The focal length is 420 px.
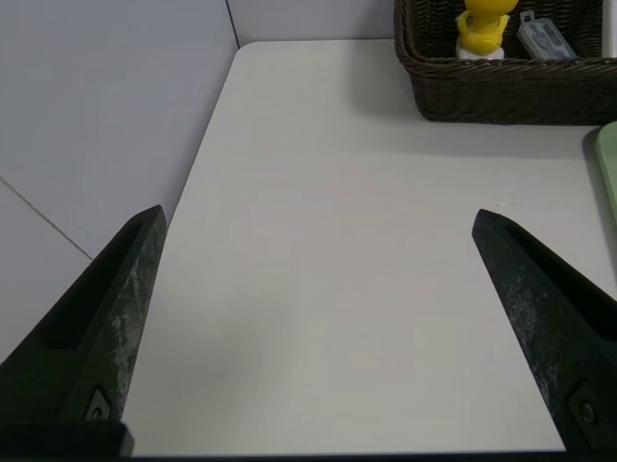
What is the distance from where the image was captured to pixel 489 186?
1.378ft

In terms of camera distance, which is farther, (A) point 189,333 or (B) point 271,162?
(B) point 271,162

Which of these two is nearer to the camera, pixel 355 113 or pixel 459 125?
pixel 459 125

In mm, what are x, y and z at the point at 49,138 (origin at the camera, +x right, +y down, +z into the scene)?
(-185, -66, 287)

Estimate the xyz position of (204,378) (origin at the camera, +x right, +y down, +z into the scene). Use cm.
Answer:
(-8.9, 12.6, 34.6)

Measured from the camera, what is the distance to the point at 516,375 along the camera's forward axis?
1.055 feet

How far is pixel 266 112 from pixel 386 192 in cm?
19.4

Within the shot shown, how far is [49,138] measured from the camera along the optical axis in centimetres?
28.6

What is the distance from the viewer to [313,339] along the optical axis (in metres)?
0.355

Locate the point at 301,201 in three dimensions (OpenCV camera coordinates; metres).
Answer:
(-0.008, -0.031, 0.438)

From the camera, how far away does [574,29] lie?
49.8cm

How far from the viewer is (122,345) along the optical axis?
0.283 feet

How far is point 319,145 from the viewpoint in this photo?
0.478 meters

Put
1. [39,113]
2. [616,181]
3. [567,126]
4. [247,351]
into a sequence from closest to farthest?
[39,113] < [247,351] < [616,181] < [567,126]

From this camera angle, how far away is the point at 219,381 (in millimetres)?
344

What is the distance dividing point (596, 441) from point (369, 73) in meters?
0.519

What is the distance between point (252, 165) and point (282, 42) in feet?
0.773

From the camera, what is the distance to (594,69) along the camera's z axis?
1.159 ft

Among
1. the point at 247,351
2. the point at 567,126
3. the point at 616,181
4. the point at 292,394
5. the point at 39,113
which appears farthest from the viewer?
the point at 567,126

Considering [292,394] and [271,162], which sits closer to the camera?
[292,394]

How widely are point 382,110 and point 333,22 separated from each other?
0.540ft

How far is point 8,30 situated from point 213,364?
0.283 m

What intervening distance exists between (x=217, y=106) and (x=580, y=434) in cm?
52.7
